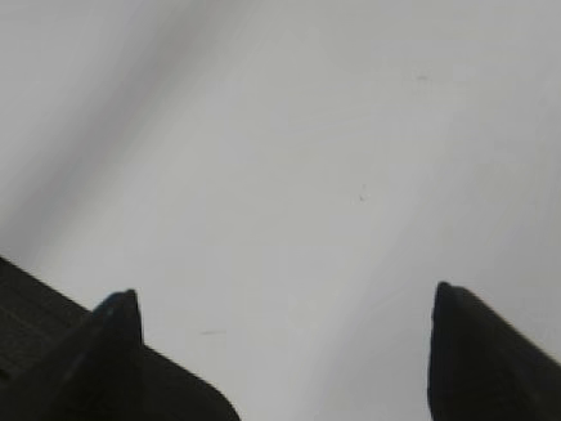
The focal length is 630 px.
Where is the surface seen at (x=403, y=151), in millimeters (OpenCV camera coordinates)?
(79, -38, 402)

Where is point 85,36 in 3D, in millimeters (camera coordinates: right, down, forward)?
(-141, -126, 460)

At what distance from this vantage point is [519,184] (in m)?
0.39

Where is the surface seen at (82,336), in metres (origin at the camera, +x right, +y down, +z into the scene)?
(-0.031, 0.020, 0.100)

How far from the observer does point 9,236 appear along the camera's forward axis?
1.295 feet

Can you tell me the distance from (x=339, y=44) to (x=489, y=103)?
110 mm

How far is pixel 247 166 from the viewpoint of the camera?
406 millimetres

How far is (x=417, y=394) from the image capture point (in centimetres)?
34.0

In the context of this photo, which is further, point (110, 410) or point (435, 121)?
point (435, 121)

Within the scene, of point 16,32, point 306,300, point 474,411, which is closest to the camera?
point 474,411

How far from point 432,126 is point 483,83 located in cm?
4.8

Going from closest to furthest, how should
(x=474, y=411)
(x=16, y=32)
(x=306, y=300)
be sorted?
(x=474, y=411) → (x=306, y=300) → (x=16, y=32)

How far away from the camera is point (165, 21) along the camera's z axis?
460 millimetres

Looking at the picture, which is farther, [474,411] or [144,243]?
[144,243]

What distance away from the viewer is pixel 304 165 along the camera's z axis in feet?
1.32

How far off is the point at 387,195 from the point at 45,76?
0.25 meters

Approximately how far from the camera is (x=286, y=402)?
345 mm

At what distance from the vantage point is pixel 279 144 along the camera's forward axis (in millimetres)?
410

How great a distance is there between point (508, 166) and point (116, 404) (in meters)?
0.34

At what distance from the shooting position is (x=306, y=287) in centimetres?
37.0

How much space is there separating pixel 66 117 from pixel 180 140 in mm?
82

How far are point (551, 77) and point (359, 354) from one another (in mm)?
224

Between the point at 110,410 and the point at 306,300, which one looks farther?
the point at 306,300
